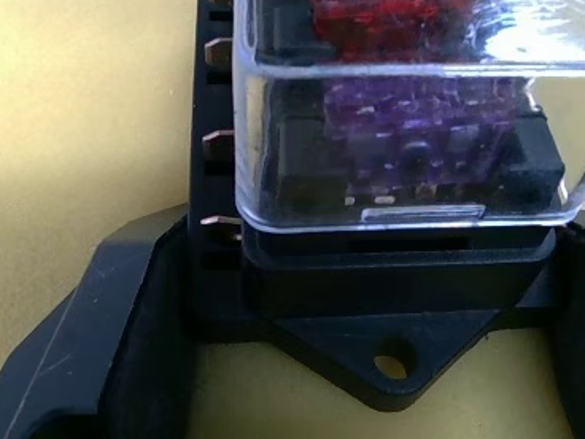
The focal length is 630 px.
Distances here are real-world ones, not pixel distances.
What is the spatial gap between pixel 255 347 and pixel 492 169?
0.044 m

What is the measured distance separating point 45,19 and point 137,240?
8.5 centimetres

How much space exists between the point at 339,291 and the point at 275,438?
0.98 inches

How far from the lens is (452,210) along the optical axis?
2.80 inches

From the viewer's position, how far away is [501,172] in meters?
0.068

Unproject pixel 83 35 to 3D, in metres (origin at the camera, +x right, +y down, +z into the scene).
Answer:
(-0.046, -0.040, 0.135)

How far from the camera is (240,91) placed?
62 mm

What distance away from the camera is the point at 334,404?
9.0cm

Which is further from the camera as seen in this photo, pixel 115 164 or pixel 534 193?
pixel 115 164

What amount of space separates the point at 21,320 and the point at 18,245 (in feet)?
0.045

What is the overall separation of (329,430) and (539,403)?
0.030 metres

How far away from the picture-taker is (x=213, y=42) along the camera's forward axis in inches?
3.81

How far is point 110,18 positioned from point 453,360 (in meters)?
0.105

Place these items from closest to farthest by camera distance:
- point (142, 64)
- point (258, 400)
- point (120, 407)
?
point (120, 407) < point (258, 400) < point (142, 64)

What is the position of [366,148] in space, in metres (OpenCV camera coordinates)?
(0.008, -0.007, 0.065)

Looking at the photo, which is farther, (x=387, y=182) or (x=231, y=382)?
(x=231, y=382)

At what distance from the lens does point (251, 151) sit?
2.54 inches

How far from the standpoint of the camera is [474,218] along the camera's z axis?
7.2cm

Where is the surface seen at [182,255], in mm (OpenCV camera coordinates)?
(-14, 4, 81)

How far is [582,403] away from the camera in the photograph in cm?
7.9

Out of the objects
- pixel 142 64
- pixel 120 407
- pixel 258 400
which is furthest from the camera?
pixel 142 64

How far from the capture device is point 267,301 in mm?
79
